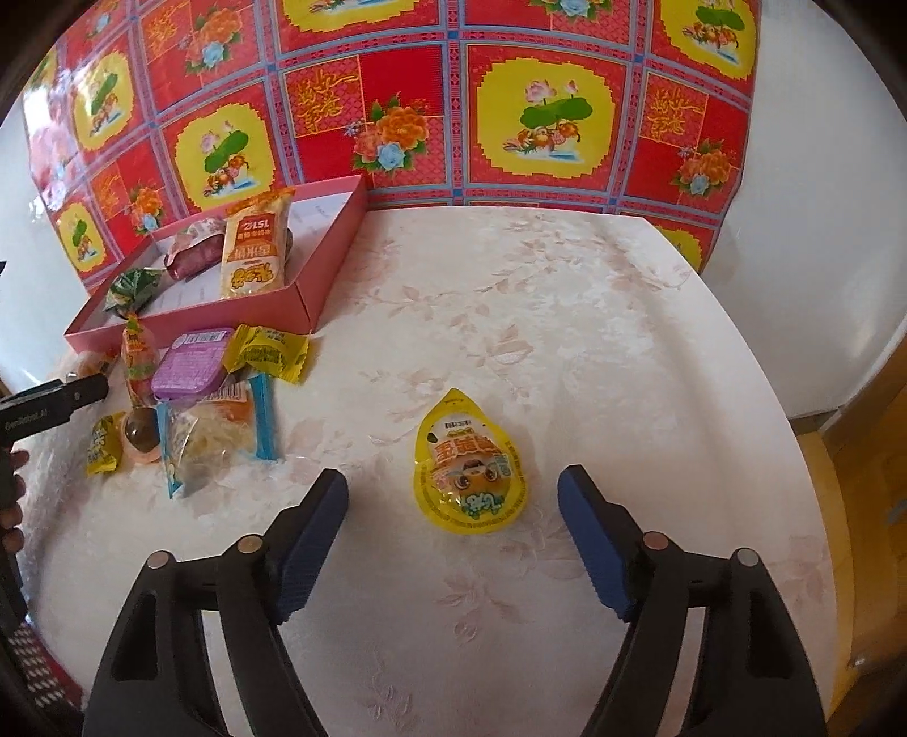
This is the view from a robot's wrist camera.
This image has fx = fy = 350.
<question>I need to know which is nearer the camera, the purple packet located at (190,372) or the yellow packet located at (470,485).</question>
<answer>yellow packet</answer>
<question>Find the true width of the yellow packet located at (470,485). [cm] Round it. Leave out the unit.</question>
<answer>4</answer>
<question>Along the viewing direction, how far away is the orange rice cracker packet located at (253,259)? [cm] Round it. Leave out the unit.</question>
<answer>17</answer>
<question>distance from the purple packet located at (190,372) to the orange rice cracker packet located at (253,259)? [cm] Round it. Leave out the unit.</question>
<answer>7</answer>
